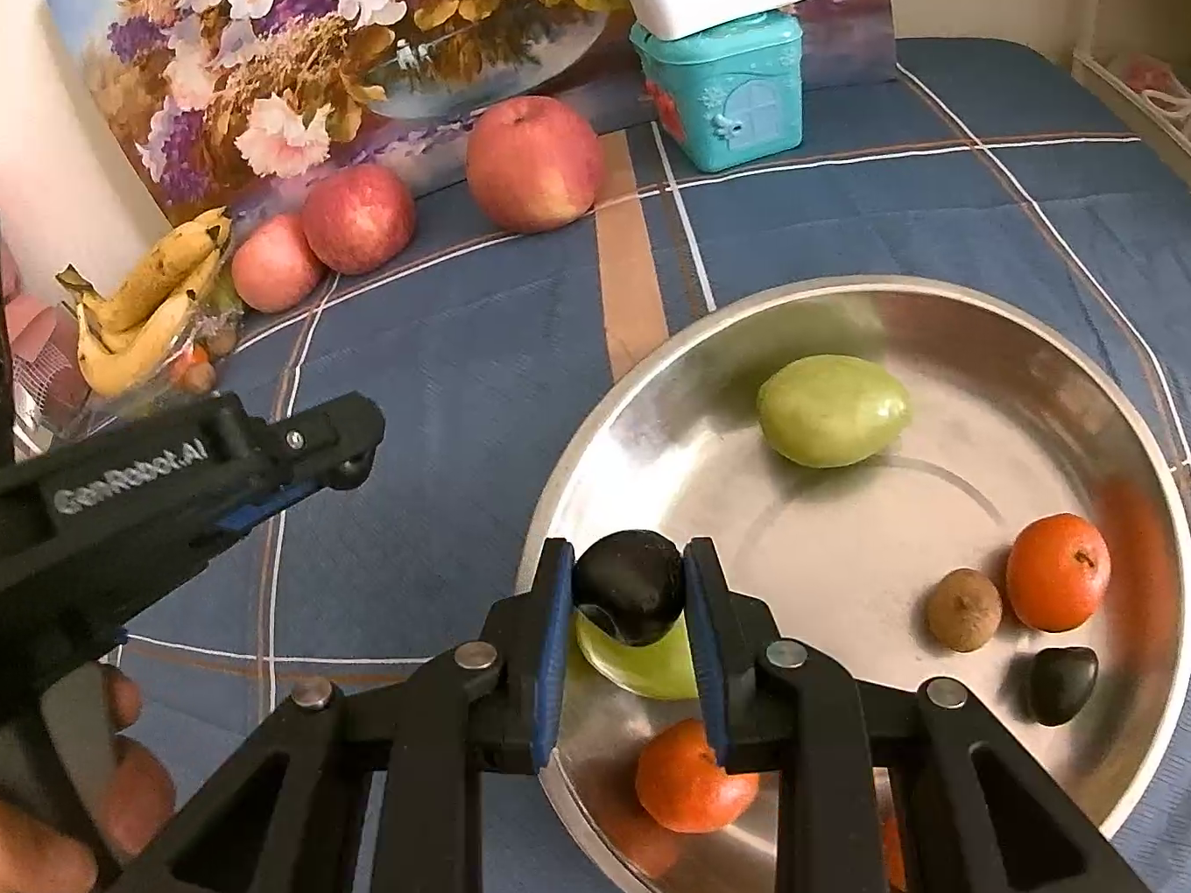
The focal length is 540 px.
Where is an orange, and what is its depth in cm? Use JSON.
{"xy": [691, 778], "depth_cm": 12.2}
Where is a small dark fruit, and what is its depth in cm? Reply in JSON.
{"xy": [627, 587], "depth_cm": 11.1}
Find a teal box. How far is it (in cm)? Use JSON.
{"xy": [726, 95], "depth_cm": 23.5}
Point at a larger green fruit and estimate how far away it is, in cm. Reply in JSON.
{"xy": [833, 411], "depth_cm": 16.0}
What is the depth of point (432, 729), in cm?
6.0
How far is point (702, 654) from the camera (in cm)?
8.8
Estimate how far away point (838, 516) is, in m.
0.175
